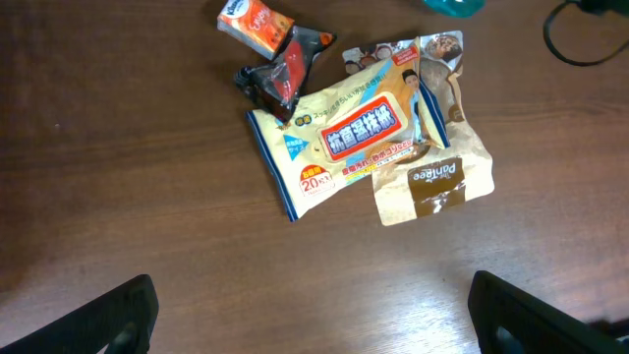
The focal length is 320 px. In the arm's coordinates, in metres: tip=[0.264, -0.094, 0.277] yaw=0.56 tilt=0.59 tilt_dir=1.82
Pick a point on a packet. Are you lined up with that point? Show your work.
Packet: pixel (258, 26)
Spot straight below the gripper: (264, 229)
Error right in the image ~ -0.015 m
Error up in the image ~ 0.229 m
Image right, in the arm's axes = (cos(yaw), sin(yaw)) = (cos(0.56), sin(0.56)) = (0.847, 0.531)
Image up, in the arm's axes = (-sin(yaw), cos(yaw)) = (-0.531, 0.847)
Move = error right * image right + error up * image up = -0.015 * (0.847, 0.531) + 0.229 * (-0.531, 0.847) = (-0.134, 0.186) m
New position = tip + move = (0.264, -0.094) + (-0.134, 0.186) = (0.130, 0.092) m
Length of the move = sqrt((-0.134)**2 + 0.186**2) = 0.229 m
Lined up (within 0.02 m)? 0.229 >= 0.02, so no
